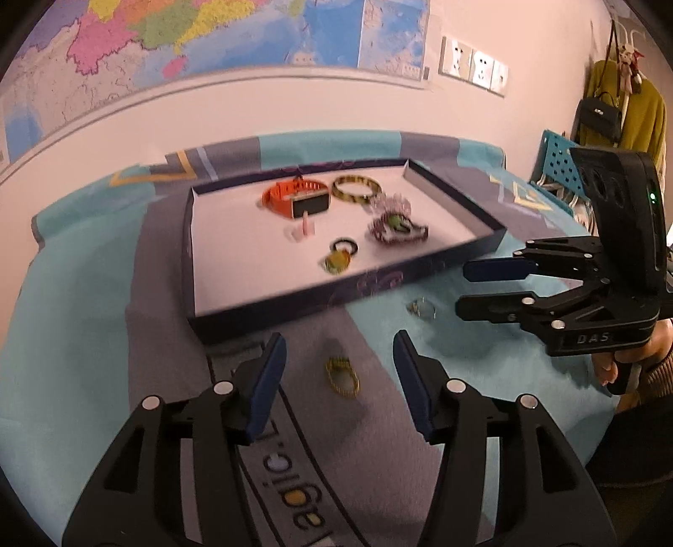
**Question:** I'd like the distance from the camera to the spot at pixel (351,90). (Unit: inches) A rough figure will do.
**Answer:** approx. 14 in

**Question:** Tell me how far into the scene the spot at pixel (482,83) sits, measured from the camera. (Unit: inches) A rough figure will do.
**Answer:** approx. 16 in

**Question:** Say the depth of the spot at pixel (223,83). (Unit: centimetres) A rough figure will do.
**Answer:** approx. 26 cm

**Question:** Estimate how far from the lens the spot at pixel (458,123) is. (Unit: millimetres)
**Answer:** approx. 467 mm

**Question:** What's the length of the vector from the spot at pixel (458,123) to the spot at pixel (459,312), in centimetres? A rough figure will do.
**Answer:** approx. 51 cm

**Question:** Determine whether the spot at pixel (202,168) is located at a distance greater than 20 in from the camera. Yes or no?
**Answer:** no

